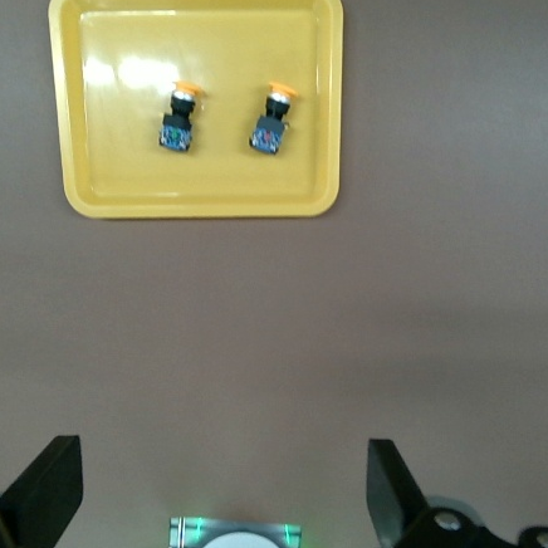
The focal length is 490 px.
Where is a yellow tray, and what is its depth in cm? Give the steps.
Position in the image: (229, 37)
Edges: (57, 98), (339, 98)
Apparent size = 339 − 57 = 282 px
Real size ≈ 33.1 cm
Depth = focal length × real size / apparent size = 490 × 33.1 / 282 = 57.5 cm
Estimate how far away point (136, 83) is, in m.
0.59
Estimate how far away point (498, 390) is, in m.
0.68
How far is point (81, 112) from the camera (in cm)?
58.9
